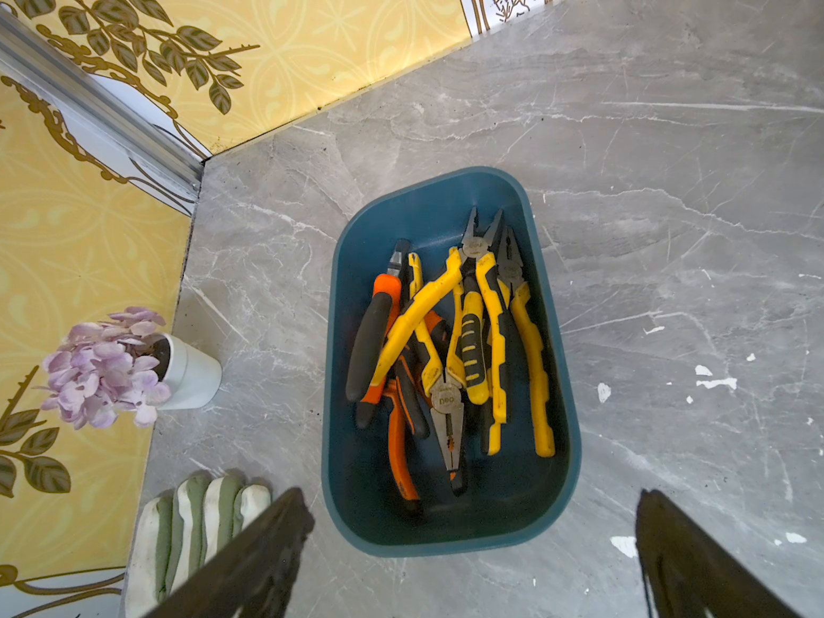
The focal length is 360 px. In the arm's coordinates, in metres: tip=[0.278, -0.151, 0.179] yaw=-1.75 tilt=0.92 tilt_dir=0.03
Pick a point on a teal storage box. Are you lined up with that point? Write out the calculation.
Teal storage box: at (517, 495)
Where the gripper would land if lowered straight down: (533, 491)
Error right in the picture: about -0.012 m
Error up in the picture: about -0.003 m
Picture right, in the arm's axes = (cos(yaw), sin(yaw)) = (cos(-1.75), sin(-1.75)) = (-0.178, -0.984)
Picture up, in the arm's axes = (-sin(yaw), cos(yaw)) = (0.984, -0.178)
Move = error right * picture right + error up * picture up = -0.012 * (-0.178, -0.984) + (-0.003) * (0.984, -0.178) = (-0.001, 0.012) m
Goal = tip + move = (0.278, -0.151) + (-0.001, 0.012) = (0.277, -0.139) m
Distance to move = sqrt((-0.001)^2 + 0.012^2) = 0.012 m
Lined up (within 0.02 m)? 0.012 < 0.02, so yes
